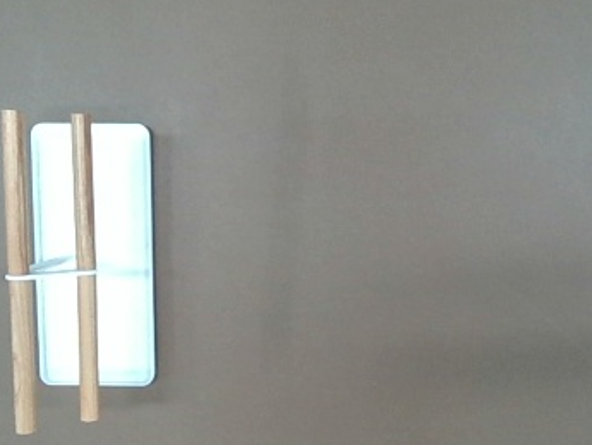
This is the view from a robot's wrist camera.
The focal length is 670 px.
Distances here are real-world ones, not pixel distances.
Euclidean distance the spot at pixel 294,289 to the spot at pixel 199,198 - 122 millimetres
real distance the spot at pixel 42,310 to the spot at pixel 385,62 - 389 millimetres
true distance the spot at pixel 447,97 to the spot at pixel 155,145 - 271 millimetres
the spot at pixel 447,97 range from camera - 618 millimetres
distance from camera to the spot at pixel 512,432 - 627 millimetres
viewer distance to the spot at pixel 199,198 - 621 millimetres
